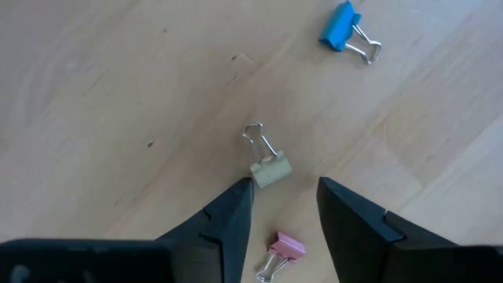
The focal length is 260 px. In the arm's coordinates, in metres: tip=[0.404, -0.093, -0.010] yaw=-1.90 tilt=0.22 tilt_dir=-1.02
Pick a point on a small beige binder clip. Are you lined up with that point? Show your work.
Small beige binder clip: at (269, 167)
Going straight down, the gripper lands at: (276, 186)
Error right in the image ≈ -0.003 m
Error up in the image ≈ 0.009 m
Image right, in the arm's axes = (cos(yaw), sin(yaw)) = (cos(-1.90), sin(-1.90)) = (-0.323, -0.946)
Image up, in the arm's axes = (-sin(yaw), cos(yaw)) = (0.946, -0.323)
Move = error right * image right + error up * image up = -0.003 * (-0.323, -0.946) + 0.009 * (0.946, -0.323) = (0.009, 0.000) m
New position = tip + move = (0.404, -0.093) + (0.009, 0.000) = (0.413, -0.093) m
Distance to move = sqrt(0.009^2 + 0.000^2) = 0.009 m
Lined up (within 0.02 m)? 0.009 < 0.02, so yes
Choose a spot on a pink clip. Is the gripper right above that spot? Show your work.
Pink clip: at (284, 251)
Going straight down, the gripper lands at: (276, 186)
Error right in the image ≈ 0.005 m
Error up in the image ≈ -0.032 m
Image right, in the arm's axes = (cos(yaw), sin(yaw)) = (cos(-1.90), sin(-1.90)) = (-0.323, -0.946)
Image up, in the arm's axes = (-sin(yaw), cos(yaw)) = (0.946, -0.323)
Move = error right * image right + error up * image up = 0.005 * (-0.323, -0.946) + (-0.032) * (0.946, -0.323) = (-0.032, 0.006) m
New position = tip + move = (0.404, -0.093) + (-0.032, 0.006) = (0.372, -0.087) m
Distance to move = sqrt((-0.032)^2 + 0.006^2) = 0.033 m
Lined up (within 0.02 m)? 0.033 >= 0.02, so no
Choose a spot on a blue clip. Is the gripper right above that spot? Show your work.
Blue clip: at (343, 28)
Going straight down, the gripper lands at: (276, 186)
Error right in the image ≈ 0.024 m
Error up in the image ≈ 0.064 m
Image right, in the arm's axes = (cos(yaw), sin(yaw)) = (cos(-1.90), sin(-1.90)) = (-0.323, -0.946)
Image up, in the arm's axes = (-sin(yaw), cos(yaw)) = (0.946, -0.323)
Move = error right * image right + error up * image up = 0.024 * (-0.323, -0.946) + 0.064 * (0.946, -0.323) = (0.053, -0.043) m
New position = tip + move = (0.404, -0.093) + (0.053, -0.043) = (0.457, -0.136) m
Distance to move = sqrt(0.053^2 + (-0.043)^2) = 0.068 m
Lined up (within 0.02 m)? 0.068 >= 0.02, so no
